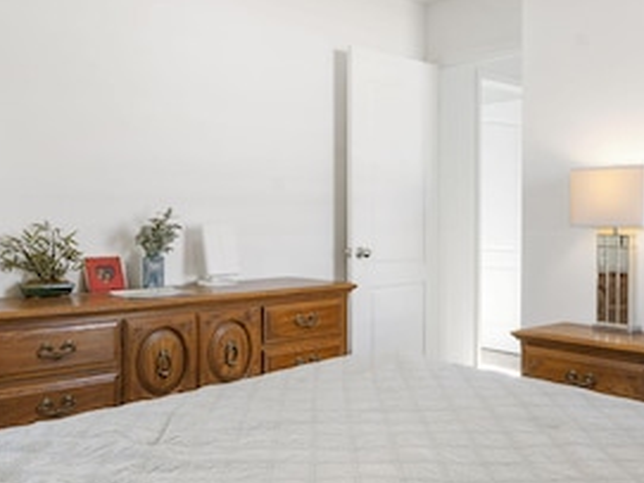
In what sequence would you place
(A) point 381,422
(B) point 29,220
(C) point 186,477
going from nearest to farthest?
(C) point 186,477, (A) point 381,422, (B) point 29,220

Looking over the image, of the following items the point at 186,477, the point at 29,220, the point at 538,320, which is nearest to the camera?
the point at 186,477

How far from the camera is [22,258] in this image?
9.83 ft

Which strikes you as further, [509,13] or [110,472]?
[509,13]

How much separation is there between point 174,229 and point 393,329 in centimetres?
159

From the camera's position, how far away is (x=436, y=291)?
15.2 ft

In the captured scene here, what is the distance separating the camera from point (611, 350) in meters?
2.89

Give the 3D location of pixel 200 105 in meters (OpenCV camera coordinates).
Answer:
(-0.61, -0.69, 3.56)

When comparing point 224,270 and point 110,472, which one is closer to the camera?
point 110,472

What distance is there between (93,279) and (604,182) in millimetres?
2305

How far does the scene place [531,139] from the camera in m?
3.70

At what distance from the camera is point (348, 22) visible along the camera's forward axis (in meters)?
4.20

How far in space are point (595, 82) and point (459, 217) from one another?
60.6 inches

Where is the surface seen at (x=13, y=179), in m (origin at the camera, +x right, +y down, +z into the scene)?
(-1.29, -0.27, 3.00)

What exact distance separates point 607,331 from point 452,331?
1657 mm

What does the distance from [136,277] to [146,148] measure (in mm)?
611

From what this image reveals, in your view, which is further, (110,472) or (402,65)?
(402,65)

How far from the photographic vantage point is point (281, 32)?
3879 mm

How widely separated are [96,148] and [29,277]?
0.64 meters

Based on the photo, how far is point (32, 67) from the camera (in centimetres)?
303

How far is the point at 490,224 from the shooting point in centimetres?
616

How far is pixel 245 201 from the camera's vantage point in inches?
148

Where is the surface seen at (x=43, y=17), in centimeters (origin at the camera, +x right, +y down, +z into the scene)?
(-120, -97, 305)
